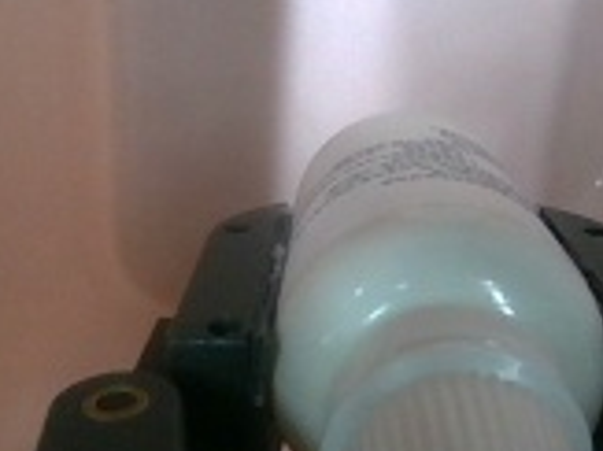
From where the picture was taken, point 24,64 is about 17 cm away.
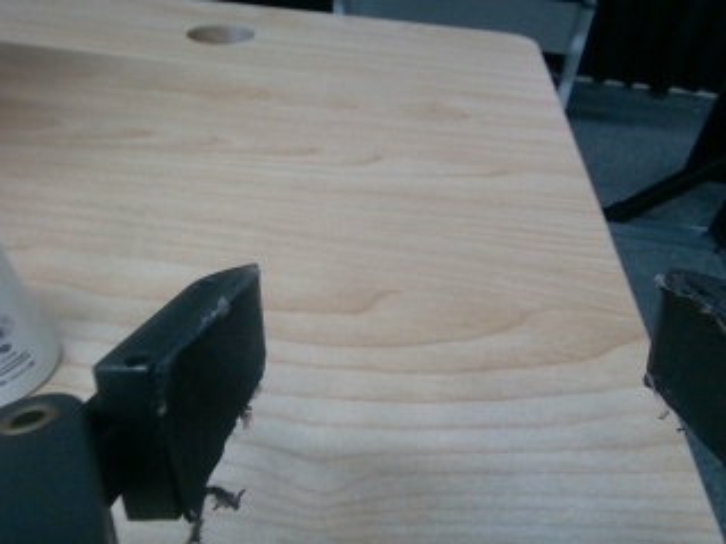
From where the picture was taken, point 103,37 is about 37 cm away.
